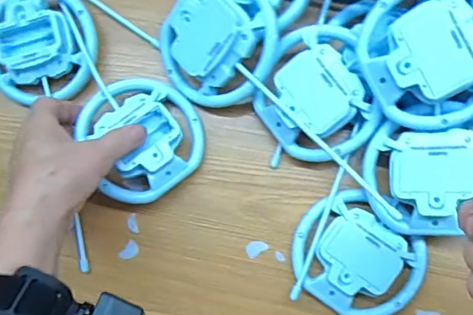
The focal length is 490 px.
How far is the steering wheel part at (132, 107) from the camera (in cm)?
40.7
